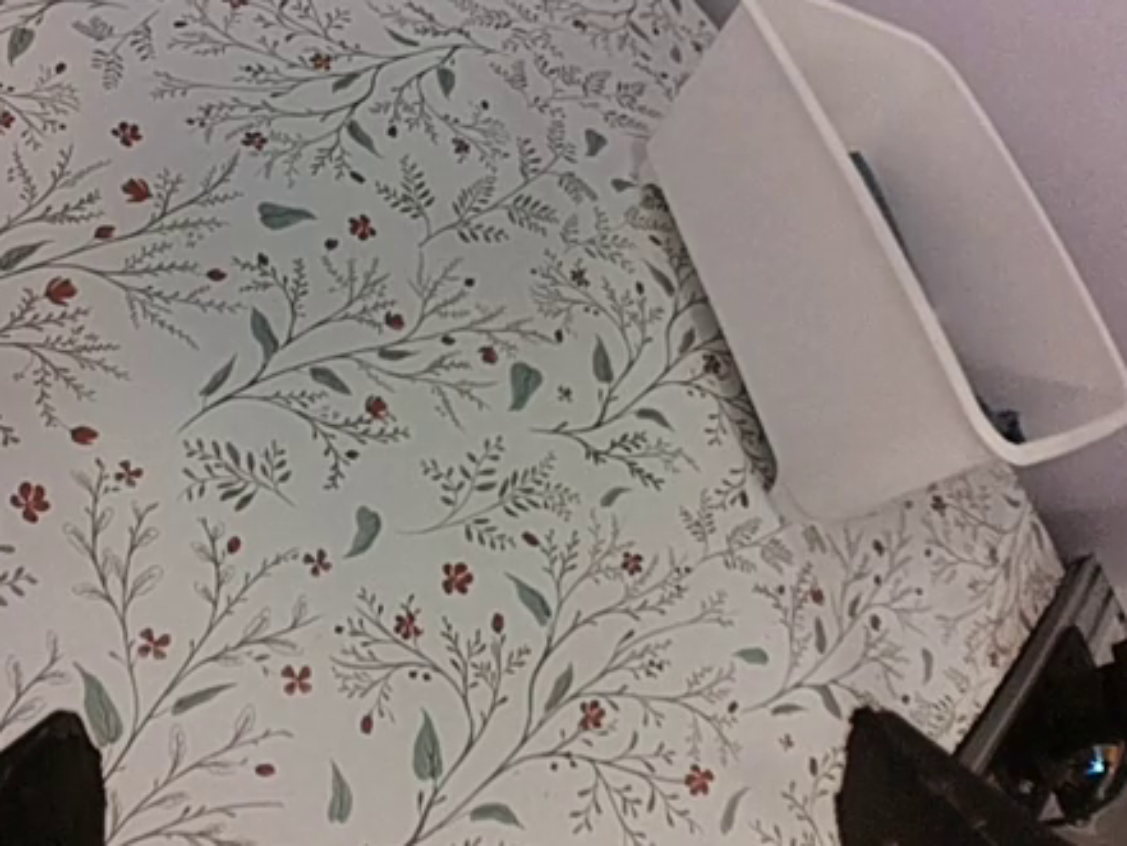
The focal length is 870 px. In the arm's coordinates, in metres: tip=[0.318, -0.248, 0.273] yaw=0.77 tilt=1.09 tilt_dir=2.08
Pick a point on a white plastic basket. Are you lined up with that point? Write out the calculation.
White plastic basket: pixel (870, 341)
Spot straight below the gripper: (168, 799)
Gap right in the picture ≈ 0.303 m
Gap up in the picture ≈ 0.222 m
Picture right, in the arm's axes = (cos(yaw), sin(yaw)) = (cos(0.77), sin(0.77)) = (0.718, 0.696)
Picture up, in the arm's axes = (-sin(yaw), cos(yaw)) = (-0.696, 0.718)
Move = gap right · picture right + gap up · picture up = 0.303 · (0.718, 0.696) + 0.222 · (-0.696, 0.718) = (0.063, 0.370) m
New position = tip + move = (0.318, -0.248) + (0.063, 0.370) = (0.381, 0.122) m
Length of the move = √(0.063² + 0.370²) = 0.375 m
Lined up (within 0.02 m)? 0.375 ≥ 0.02, so no
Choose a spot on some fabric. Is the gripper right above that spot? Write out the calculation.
Fabric: pixel (210, 359)
Spot straight below the gripper: (168, 799)
Gap right in the picture ≈ -0.005 m (measured in the arm's xy plane; from this camera angle, the point appears right of the landing spot)
Gap up in the picture ≈ 0.201 m
Picture right, in the arm's axes = (cos(yaw), sin(yaw)) = (cos(0.77), sin(0.77)) = (0.718, 0.696)
Picture up, in the arm's axes = (-sin(yaw), cos(yaw)) = (-0.696, 0.718)
Move = gap right · picture right + gap up · picture up = -0.005 · (0.718, 0.696) + 0.201 · (-0.696, 0.718) = (-0.143, 0.141) m
New position = tip + move = (0.318, -0.248) + (-0.143, 0.141) = (0.175, -0.107) m
Length of the move = √((-0.143)² + 0.141²) = 0.201 m
Lined up (within 0.02 m)? 0.201 ≥ 0.02, so no
